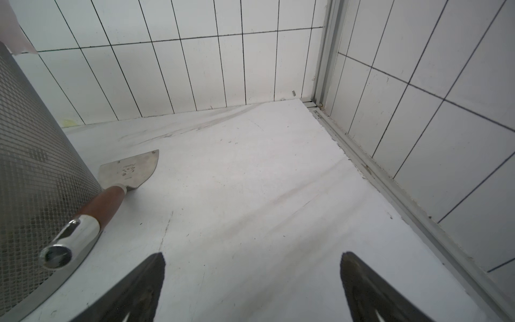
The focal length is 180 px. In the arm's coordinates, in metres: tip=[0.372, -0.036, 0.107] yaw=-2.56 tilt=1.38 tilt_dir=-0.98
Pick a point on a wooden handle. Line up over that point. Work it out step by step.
Wooden handle: at (102, 206)
Spot straight below the gripper: (254, 319)
Offset right in the image ≈ -0.160 m
Offset up in the image ≈ 0.079 m
Image right, in the arm's axes = (cos(yaw), sin(yaw)) = (cos(-2.56), sin(-2.56)) = (-0.836, -0.549)
Image up, in the arm's axes = (-sin(yaw), cos(yaw)) = (0.549, -0.836)
Move = offset right · image right + offset up · image up = -0.160 · (-0.836, -0.549) + 0.079 · (0.549, -0.836) = (0.177, 0.022) m
Target = tip + move = (0.372, -0.036) + (0.177, 0.022) = (0.549, -0.014) m
Distance to move = √(0.177² + 0.022²) = 0.178 m
Already lined up (within 0.02 m)? 0.178 ≥ 0.02, so no
